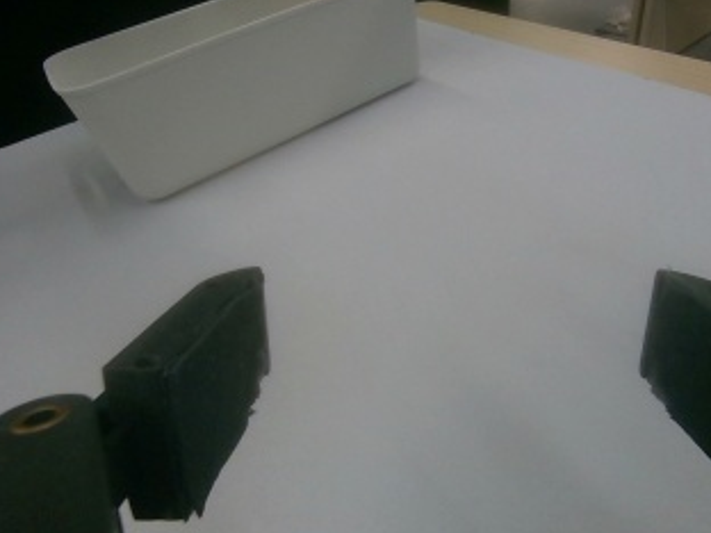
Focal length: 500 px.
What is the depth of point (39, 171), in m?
0.424
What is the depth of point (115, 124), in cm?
31.7
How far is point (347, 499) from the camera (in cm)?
19.2
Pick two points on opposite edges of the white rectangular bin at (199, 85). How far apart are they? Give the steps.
Physical size ≈ 25.5 cm
Edges: (90, 131), (413, 20)
Size in pixels = √((413 − 90)² + (131 − 20)²) = 342 px
